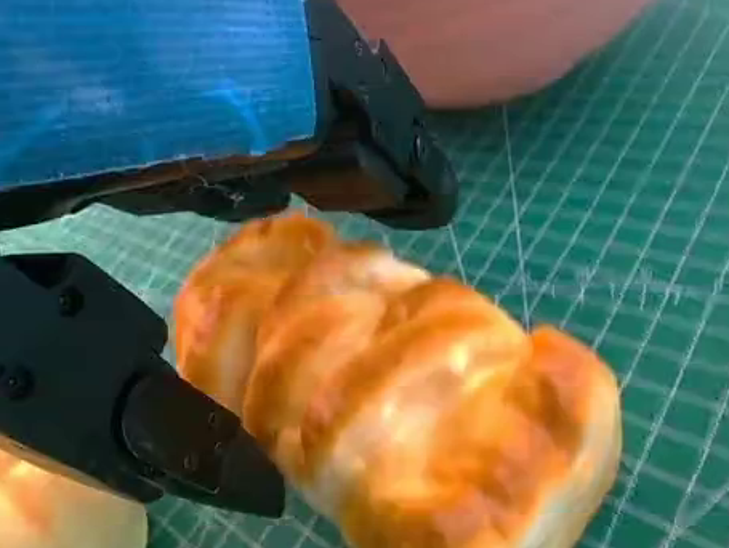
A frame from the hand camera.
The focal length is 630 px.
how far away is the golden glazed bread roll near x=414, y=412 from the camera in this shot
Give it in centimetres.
~11.6cm
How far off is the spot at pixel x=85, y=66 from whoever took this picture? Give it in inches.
~2.3in
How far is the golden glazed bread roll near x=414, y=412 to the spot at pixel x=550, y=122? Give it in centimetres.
~14.3cm
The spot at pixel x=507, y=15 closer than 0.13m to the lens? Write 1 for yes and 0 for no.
0
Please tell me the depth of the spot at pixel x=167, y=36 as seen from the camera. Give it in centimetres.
~6.4cm
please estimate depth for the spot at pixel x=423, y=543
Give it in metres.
~0.106m
